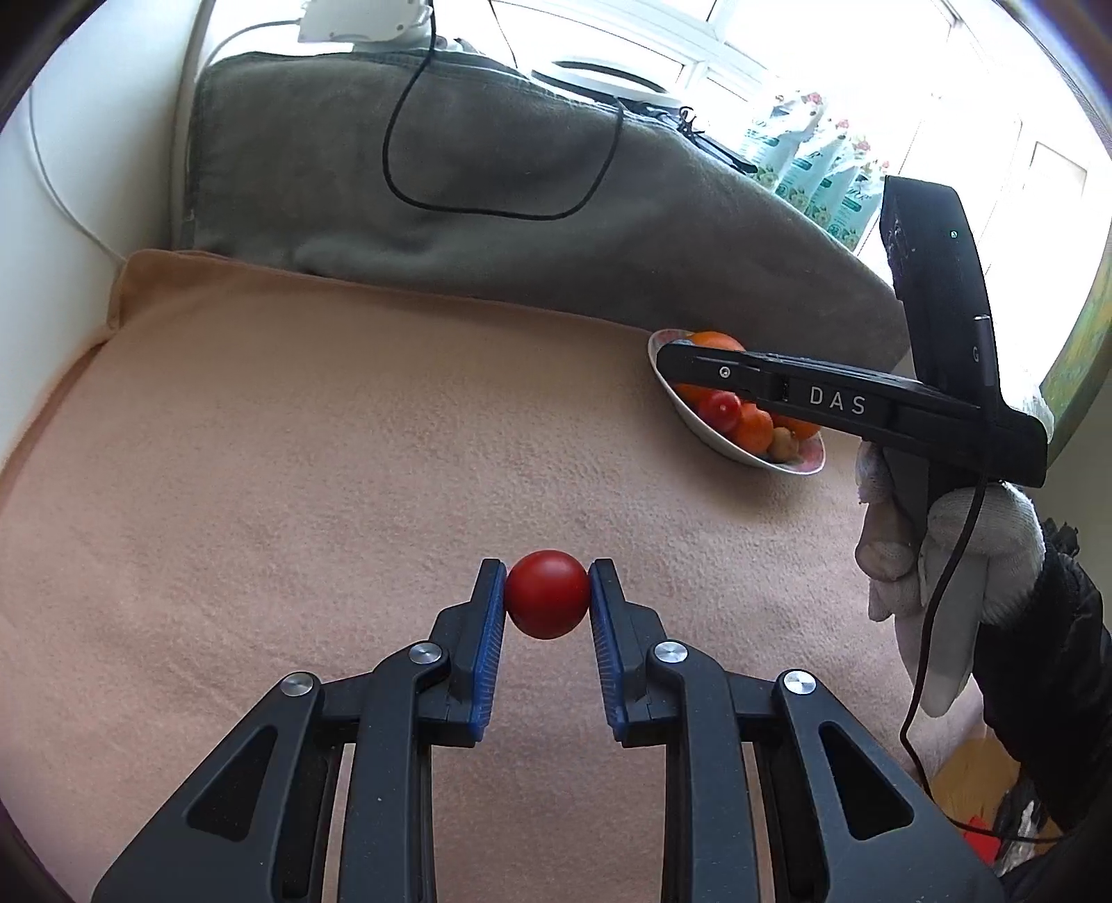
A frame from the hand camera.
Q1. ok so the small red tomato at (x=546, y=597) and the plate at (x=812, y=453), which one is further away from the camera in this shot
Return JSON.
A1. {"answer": "plate"}

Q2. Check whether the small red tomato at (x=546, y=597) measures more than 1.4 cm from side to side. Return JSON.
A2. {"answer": true}

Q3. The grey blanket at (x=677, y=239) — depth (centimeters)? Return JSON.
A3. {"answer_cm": 29.8}

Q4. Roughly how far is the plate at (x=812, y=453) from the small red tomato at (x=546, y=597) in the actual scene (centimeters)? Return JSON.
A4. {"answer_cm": 30.0}

